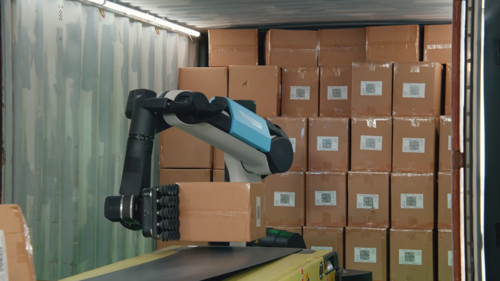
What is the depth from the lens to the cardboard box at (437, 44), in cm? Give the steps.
Edge pixels: (440, 24), (440, 63)
Physical size across the view ≈ 34.5 cm
Size in the image = 63 - 24 = 39 px
Focal length ≈ 510 px
Depth = focal length · physical size / size in the image = 510 · 34.5 / 39 = 451.2 cm
